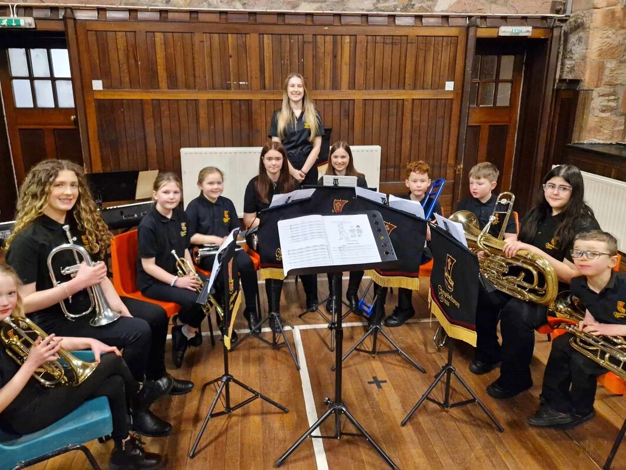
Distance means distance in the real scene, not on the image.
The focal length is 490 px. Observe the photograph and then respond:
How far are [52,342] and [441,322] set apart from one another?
6.18 ft

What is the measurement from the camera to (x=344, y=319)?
3.82 meters

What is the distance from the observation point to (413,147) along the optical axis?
6089 mm

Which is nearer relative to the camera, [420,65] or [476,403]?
[476,403]

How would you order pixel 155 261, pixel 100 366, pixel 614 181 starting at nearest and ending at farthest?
1. pixel 100 366
2. pixel 155 261
3. pixel 614 181

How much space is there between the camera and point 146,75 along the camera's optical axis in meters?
5.35

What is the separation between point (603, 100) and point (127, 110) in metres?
5.29

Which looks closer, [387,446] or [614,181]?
[387,446]

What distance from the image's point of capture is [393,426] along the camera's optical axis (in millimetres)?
2670

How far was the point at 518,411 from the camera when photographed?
281 cm

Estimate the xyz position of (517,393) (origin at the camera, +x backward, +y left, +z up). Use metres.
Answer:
(-2.92, -1.22, -0.94)

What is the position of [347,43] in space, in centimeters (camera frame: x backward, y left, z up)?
(-559, -40, 219)

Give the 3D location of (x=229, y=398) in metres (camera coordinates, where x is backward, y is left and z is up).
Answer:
(-2.79, 0.48, -0.94)

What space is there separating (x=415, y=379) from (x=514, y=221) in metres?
1.28

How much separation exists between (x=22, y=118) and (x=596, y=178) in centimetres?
647

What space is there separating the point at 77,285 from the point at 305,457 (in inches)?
55.5

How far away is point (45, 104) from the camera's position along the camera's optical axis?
5.72 m

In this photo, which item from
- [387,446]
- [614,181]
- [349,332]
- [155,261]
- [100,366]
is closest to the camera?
[100,366]

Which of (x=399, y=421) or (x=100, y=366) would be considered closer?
(x=100, y=366)

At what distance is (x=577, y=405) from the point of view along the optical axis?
2.62 m

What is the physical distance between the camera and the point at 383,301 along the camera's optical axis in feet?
12.2

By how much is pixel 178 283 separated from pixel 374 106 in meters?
3.77

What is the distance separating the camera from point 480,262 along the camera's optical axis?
3102 mm
